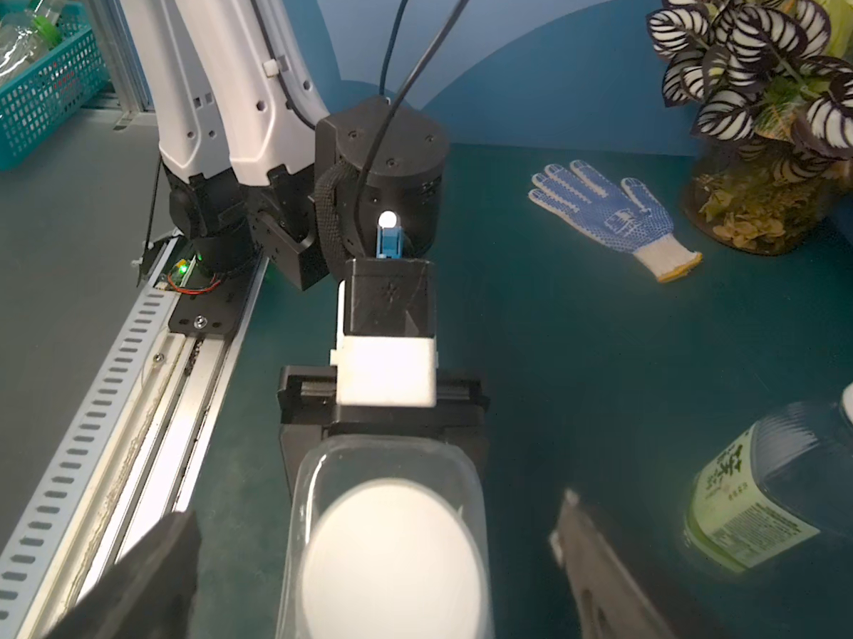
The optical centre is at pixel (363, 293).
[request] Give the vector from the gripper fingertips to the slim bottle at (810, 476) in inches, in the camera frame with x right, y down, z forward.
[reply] (9.5, 2.4, 6.9)
